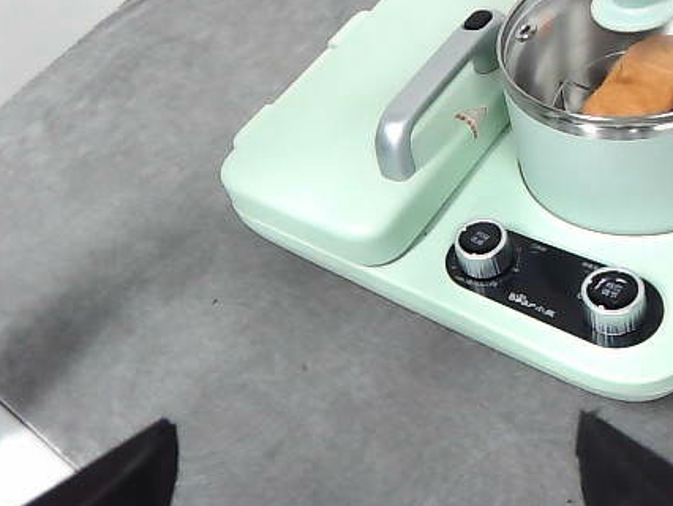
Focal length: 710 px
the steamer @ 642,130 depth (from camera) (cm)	35.6
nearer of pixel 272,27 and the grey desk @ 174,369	grey desk @ 174,369
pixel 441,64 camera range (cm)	46.8
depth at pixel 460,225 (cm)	46.8
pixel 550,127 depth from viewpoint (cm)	38.7
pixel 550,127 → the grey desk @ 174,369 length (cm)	32.8
